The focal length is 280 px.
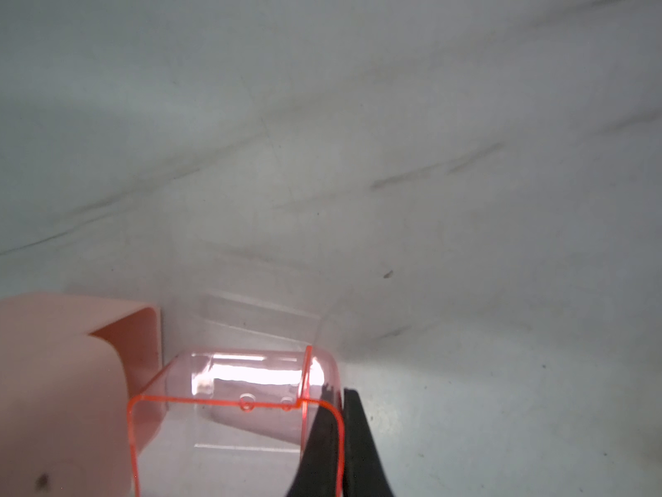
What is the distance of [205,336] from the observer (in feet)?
0.376

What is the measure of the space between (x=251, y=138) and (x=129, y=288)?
75 millimetres

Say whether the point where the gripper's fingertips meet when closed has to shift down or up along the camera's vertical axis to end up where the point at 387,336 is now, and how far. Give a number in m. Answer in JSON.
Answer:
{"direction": "up", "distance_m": 0.019}

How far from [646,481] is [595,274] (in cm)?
8.0

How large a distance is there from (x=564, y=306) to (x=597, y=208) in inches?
1.30

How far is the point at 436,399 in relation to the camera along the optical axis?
10.7 cm

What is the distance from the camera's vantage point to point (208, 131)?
0.337ft

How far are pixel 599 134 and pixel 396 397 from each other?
11.1 centimetres

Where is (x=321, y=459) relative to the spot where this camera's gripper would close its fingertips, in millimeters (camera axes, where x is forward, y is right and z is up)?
(-29, -6, 4)

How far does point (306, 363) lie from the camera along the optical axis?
0.112 meters

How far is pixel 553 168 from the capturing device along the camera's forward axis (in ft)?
0.298

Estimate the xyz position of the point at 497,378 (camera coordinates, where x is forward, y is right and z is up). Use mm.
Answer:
(103, 63, -46)

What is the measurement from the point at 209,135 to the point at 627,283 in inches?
6.14

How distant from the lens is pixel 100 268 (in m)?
0.115

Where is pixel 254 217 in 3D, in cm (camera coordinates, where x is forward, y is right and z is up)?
(10.5, -2.8, 1.1)

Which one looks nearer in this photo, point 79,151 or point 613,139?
point 613,139

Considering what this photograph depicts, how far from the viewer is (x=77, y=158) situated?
110 millimetres

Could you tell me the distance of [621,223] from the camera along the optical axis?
0.091 m

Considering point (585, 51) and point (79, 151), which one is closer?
point (585, 51)

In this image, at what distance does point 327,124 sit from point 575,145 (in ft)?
0.273

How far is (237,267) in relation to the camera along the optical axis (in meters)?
0.109

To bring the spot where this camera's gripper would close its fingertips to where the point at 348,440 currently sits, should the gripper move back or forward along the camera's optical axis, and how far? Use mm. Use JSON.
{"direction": "back", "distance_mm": 24}

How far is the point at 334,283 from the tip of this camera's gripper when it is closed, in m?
0.040

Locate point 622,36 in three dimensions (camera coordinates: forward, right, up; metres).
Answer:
(0.084, 0.091, 0.062)
